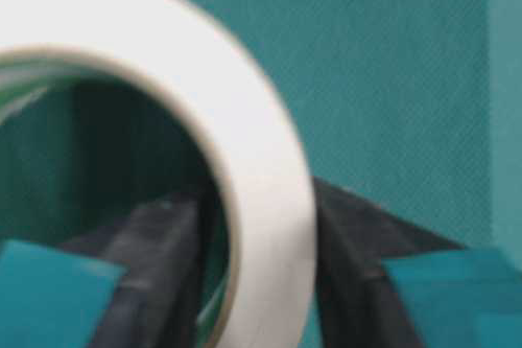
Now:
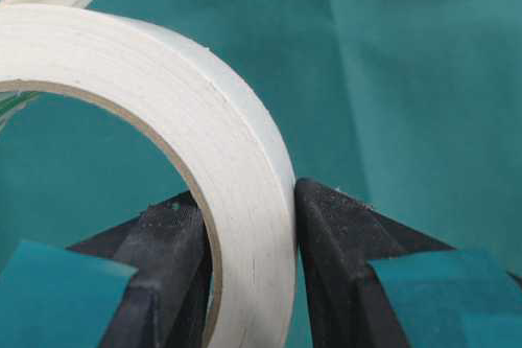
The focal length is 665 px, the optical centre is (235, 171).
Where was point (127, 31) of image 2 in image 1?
moved
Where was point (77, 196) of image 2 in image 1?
out of view
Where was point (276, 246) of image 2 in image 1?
moved
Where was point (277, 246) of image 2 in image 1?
moved
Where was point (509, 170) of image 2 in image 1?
out of view
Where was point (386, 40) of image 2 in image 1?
out of view
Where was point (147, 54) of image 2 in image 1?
moved
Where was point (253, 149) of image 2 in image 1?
moved
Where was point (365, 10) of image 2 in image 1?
out of view
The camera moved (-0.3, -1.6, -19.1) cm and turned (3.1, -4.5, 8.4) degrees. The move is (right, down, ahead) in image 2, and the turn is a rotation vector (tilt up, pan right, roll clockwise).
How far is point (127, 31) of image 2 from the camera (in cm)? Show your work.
Match in image 1: it moved, so can't triangulate
Depth: about 12.0 cm
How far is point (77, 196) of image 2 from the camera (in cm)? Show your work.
Match in image 1: out of view, so can't triangulate
Depth: about 36.3 cm
